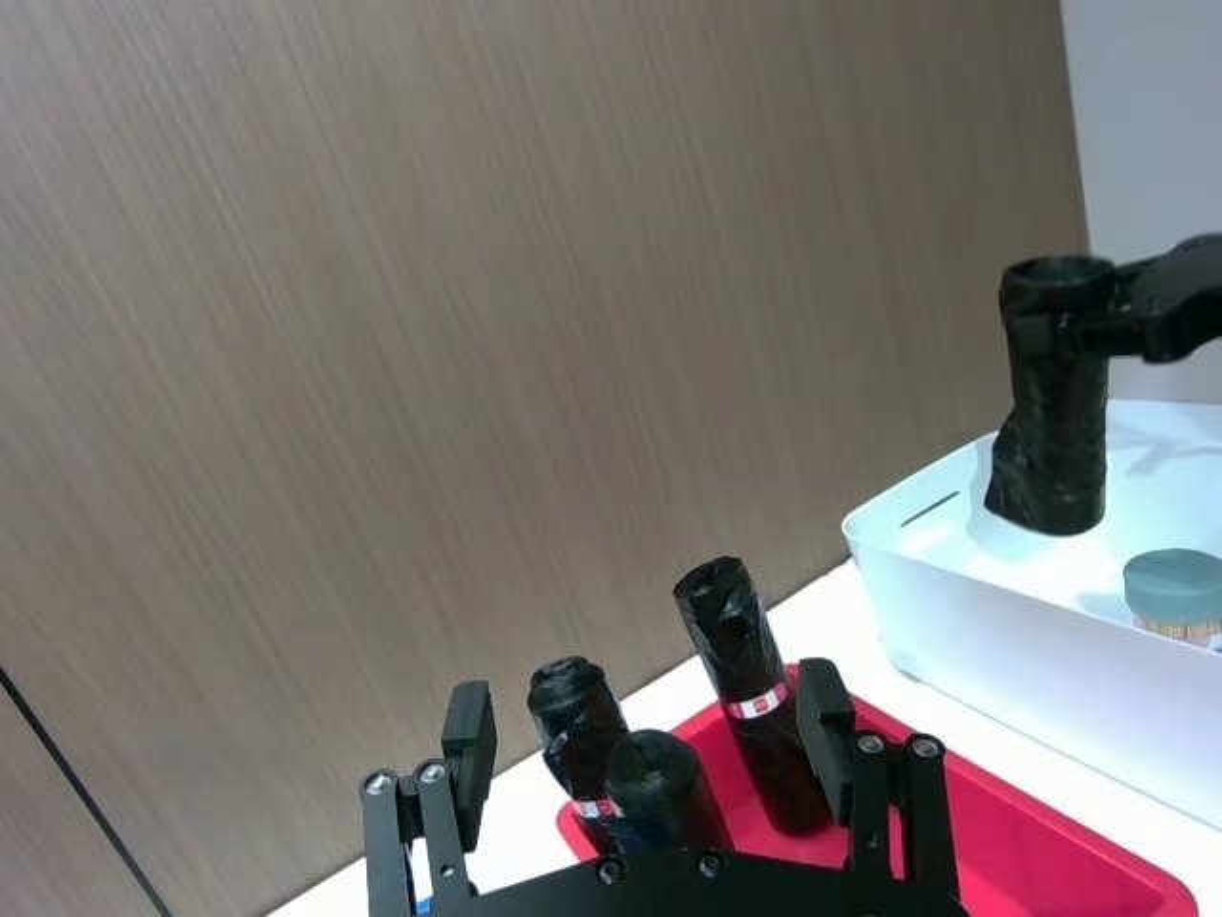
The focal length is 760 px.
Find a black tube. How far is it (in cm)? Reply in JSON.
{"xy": [718, 600], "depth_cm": 39.7}
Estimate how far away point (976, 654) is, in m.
0.45
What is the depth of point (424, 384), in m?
0.52
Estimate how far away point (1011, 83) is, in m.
0.72
